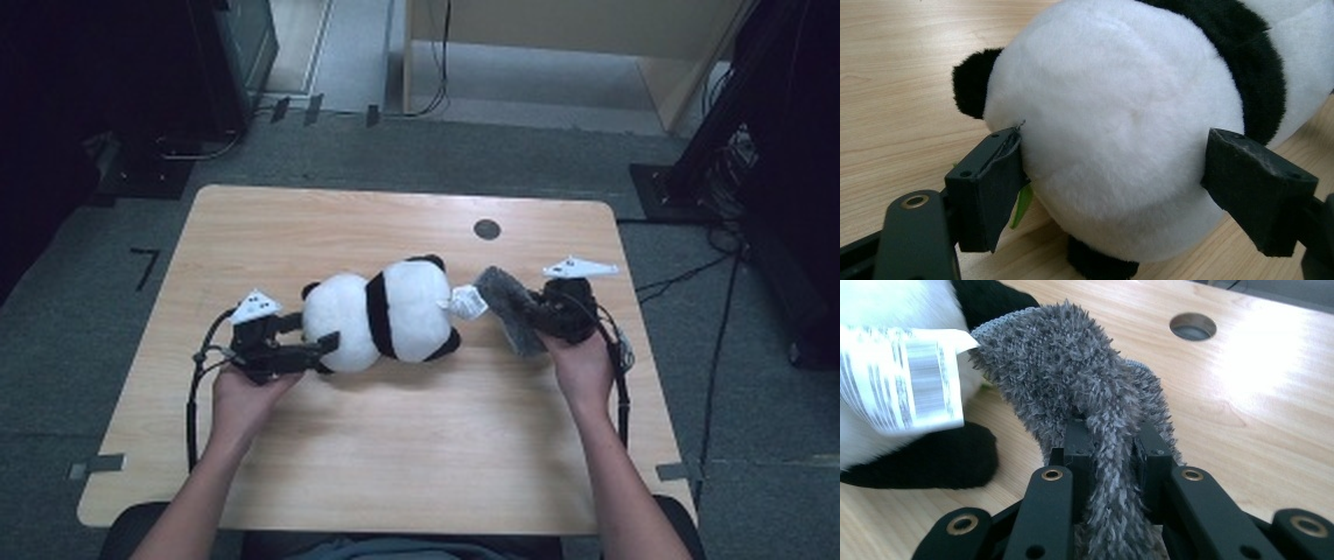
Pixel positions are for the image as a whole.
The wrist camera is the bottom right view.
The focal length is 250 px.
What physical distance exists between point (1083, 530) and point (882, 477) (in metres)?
0.147

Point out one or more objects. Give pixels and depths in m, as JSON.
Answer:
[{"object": "grey cloth", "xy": [1066, 362], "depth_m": 0.103}]

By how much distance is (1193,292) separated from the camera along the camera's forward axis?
0.312m

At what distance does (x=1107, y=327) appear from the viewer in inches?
11.30

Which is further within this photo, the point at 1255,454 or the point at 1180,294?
the point at 1180,294

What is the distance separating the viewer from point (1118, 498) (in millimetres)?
77

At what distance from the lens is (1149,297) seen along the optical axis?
0.312 m

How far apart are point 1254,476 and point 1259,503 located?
20 mm

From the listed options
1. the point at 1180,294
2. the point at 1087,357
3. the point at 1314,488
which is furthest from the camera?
the point at 1180,294

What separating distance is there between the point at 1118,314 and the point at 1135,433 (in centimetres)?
24.8

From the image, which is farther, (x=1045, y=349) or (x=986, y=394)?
(x=986, y=394)

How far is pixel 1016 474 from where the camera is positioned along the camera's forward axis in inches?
7.81

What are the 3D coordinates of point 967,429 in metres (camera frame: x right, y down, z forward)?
(-0.083, 0.006, 0.177)

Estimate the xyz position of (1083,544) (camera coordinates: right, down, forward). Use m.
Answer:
(-0.001, 0.037, 0.075)

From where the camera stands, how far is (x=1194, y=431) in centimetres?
20.8

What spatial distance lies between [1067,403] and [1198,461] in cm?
13.6

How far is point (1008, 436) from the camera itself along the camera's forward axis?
21.8 centimetres

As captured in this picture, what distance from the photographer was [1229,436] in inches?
8.00
